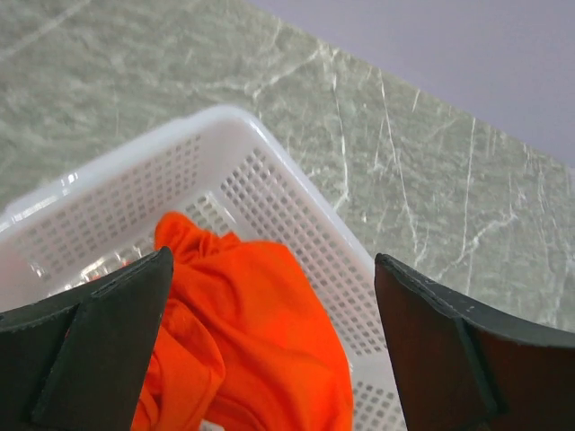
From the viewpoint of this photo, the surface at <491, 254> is 23.3in away.
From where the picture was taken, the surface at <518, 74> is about 23.6in away.
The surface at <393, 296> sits 4.9in from the camera.
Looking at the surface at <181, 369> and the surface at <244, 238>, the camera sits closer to the surface at <181, 369>.
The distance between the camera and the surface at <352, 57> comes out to 23.0in.
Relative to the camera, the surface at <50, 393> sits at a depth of 2.9in.
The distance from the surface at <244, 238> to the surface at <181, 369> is 7.0in.
